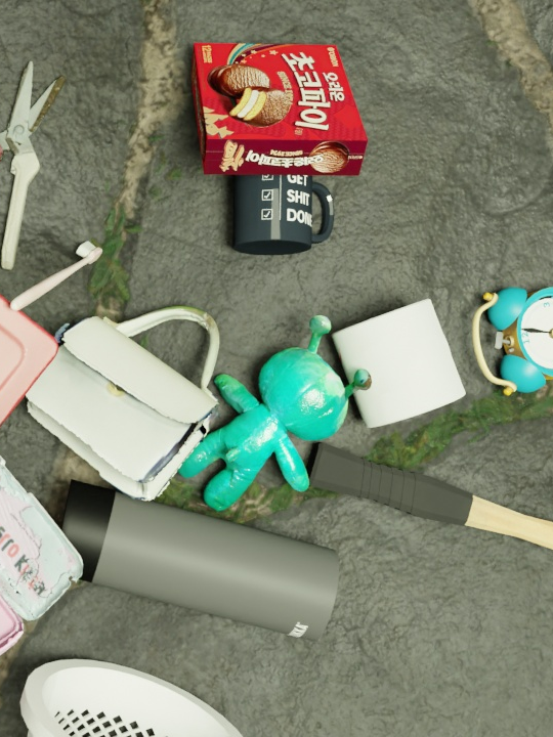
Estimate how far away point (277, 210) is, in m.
0.826
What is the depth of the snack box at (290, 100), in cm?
83.2
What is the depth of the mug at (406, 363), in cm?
84.8
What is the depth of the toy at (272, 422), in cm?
83.3
